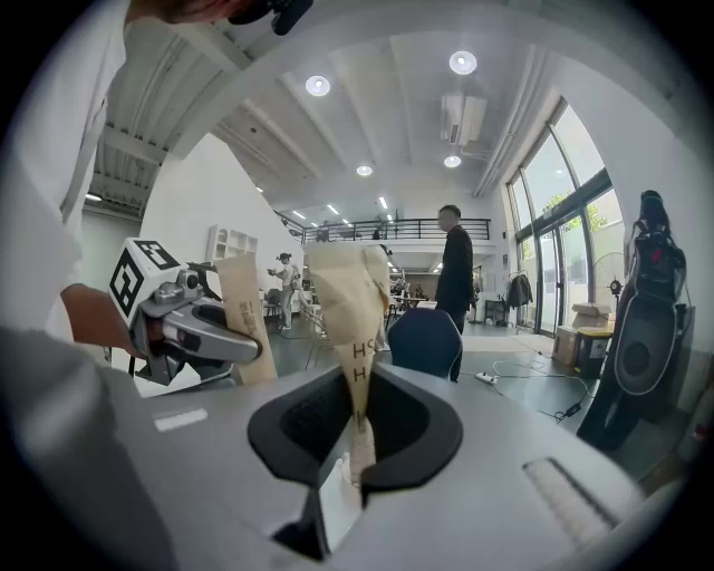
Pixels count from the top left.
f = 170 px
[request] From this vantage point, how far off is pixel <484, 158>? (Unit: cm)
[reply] About 375.5 cm.
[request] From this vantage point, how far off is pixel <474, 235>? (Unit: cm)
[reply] About 513.3 cm.
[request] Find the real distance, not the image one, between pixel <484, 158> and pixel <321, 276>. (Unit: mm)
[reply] About 6453 mm.
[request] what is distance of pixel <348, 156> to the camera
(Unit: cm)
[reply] About 546.8 cm.
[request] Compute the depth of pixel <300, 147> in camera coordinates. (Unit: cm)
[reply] About 504.0 cm.
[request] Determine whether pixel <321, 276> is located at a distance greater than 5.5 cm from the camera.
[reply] Yes.
